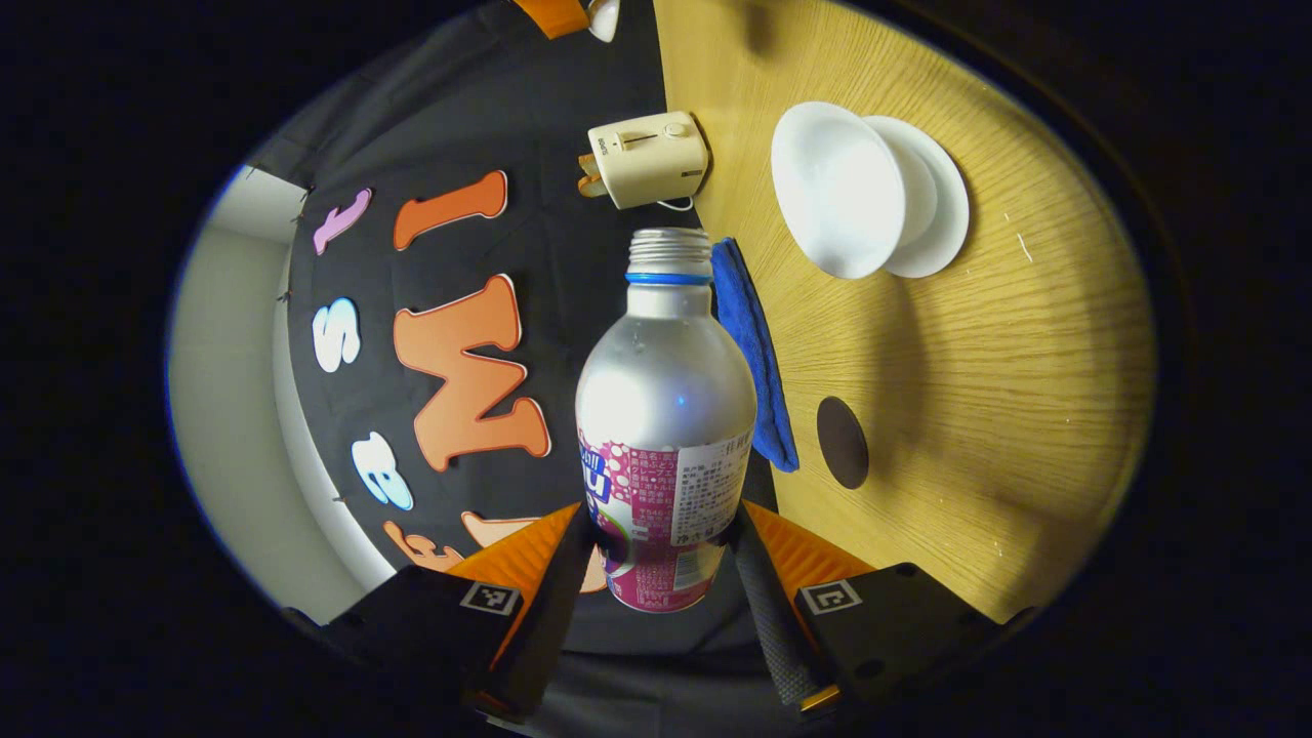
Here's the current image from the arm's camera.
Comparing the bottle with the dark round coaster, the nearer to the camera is the bottle.
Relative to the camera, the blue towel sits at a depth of 41 centimeters.
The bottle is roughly 6 centimeters across.
